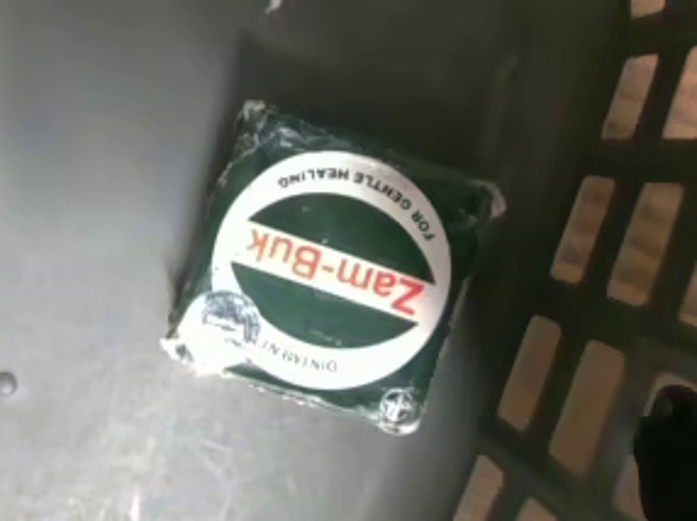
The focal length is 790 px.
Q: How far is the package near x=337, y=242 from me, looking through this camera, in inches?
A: The depth is 7.1 in.
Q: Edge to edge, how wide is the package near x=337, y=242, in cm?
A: Something like 6.1 cm.
